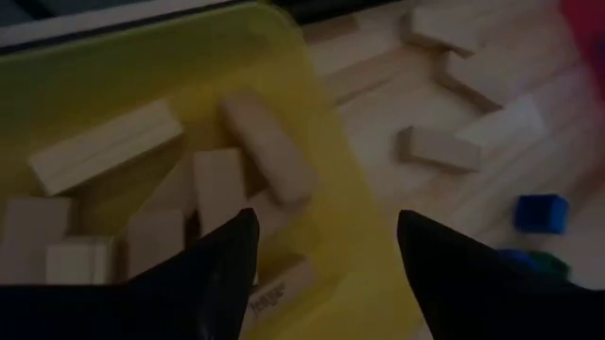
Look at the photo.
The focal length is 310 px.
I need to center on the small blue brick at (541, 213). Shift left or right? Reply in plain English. Relative to my fingers, the small blue brick at (541, 213) is on my right.
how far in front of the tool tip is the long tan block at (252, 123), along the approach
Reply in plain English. The approach-axis offset between the TCP and the long tan block at (252, 123) is 8.8 centimeters.
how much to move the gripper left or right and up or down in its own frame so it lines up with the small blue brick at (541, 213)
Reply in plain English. To center the small blue brick at (541, 213) on the tool axis, the gripper moves 20.5 centimeters to the right and 7.4 centimeters down.
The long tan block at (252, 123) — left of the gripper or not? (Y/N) Y
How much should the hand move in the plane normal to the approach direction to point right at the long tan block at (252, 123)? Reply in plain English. The in-plane displacement from the gripper axis to the long tan block at (252, 123) amounts to 4.2 centimeters to the left and 2.0 centimeters up.
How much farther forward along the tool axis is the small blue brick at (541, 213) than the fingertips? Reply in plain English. Along the gripper's pointing direction, the small blue brick at (541, 213) lies ahead of the fingertips by 15.1 centimeters.
